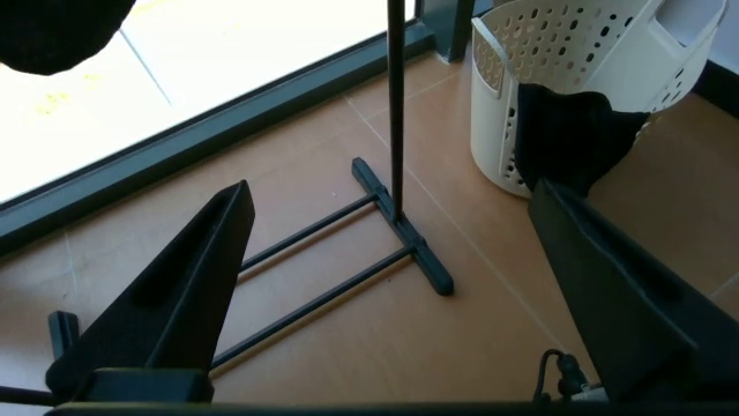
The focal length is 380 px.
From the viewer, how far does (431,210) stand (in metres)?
0.894

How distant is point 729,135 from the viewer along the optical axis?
0.969 metres

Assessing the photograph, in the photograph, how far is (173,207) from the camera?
0.946 metres

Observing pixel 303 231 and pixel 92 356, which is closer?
pixel 92 356

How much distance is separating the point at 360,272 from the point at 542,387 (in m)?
0.408

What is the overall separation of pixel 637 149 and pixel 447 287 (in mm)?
654

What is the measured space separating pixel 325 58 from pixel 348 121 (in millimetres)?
218

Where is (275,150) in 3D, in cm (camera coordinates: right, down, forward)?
(-24.7, -16.1, 101.9)

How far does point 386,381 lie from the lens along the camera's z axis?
705 mm

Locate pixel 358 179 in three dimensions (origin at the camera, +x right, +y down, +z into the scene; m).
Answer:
(-0.020, -0.076, 0.939)

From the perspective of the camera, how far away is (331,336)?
75.6 centimetres

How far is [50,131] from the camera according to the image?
0.924 metres

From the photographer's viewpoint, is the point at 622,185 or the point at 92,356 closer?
the point at 92,356

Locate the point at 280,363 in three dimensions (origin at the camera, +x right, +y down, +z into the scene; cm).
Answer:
(-16.9, 30.0, 73.6)

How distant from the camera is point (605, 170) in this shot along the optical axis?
0.640 meters

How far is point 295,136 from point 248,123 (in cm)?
12.7

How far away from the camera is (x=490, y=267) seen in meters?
0.813

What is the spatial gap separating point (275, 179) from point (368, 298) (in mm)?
399

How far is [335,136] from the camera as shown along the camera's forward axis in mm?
1031

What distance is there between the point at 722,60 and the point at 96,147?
1660mm

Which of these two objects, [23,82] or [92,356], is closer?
[92,356]
